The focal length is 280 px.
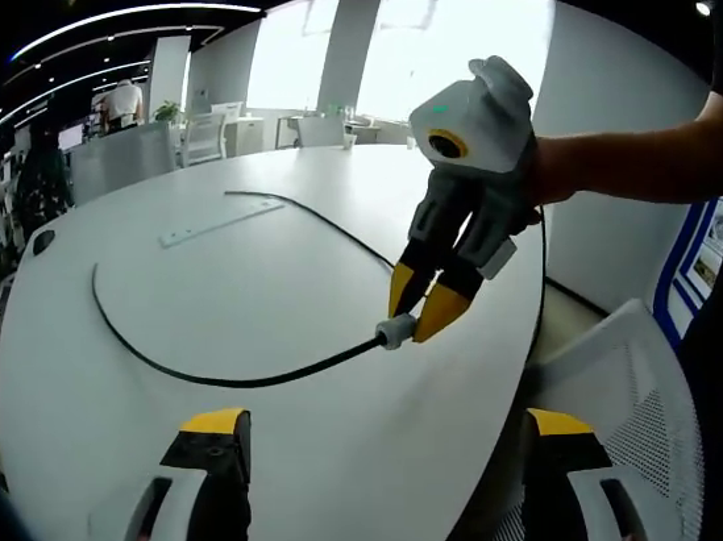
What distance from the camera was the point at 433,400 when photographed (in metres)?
0.257

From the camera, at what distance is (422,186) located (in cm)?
96.4

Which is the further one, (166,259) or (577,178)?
(166,259)

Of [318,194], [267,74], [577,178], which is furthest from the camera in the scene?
[267,74]

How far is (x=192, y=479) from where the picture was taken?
0.050 m

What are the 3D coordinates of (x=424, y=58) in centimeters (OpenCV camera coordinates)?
(57.9, -219.0, 219.4)

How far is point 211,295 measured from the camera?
1.124 ft

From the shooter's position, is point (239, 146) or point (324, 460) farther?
point (239, 146)

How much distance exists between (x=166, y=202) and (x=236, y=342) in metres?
0.558

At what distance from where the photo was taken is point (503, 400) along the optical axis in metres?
0.260

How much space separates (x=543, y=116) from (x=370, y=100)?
1.873m

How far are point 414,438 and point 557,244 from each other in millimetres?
2462

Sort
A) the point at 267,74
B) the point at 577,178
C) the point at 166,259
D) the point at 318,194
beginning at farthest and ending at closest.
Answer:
the point at 267,74, the point at 318,194, the point at 166,259, the point at 577,178

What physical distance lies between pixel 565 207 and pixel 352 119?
2407 millimetres

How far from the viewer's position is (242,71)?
383.3 cm

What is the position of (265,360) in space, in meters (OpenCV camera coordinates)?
(-0.104, 0.093, 0.273)

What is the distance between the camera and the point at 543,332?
1.612 m

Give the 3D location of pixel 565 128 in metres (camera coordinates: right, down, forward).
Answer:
(1.617, -1.215, 1.602)

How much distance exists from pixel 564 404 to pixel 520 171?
28.5 centimetres

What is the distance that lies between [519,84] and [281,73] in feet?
15.193

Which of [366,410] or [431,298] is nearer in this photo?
[431,298]

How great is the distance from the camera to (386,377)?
10.94 inches

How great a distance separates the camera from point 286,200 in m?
0.657
